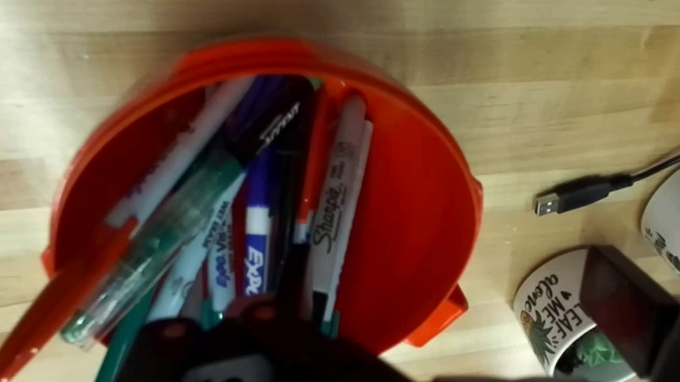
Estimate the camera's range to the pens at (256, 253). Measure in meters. approximately 0.200 meters
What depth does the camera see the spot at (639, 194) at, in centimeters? approximately 29.3 centimeters
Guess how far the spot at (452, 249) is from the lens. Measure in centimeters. approximately 19.3 centimeters
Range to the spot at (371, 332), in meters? approximately 0.211 meters
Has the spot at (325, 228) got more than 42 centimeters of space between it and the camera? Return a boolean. false
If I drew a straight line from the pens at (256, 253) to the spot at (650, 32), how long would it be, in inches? approximately 8.2 inches
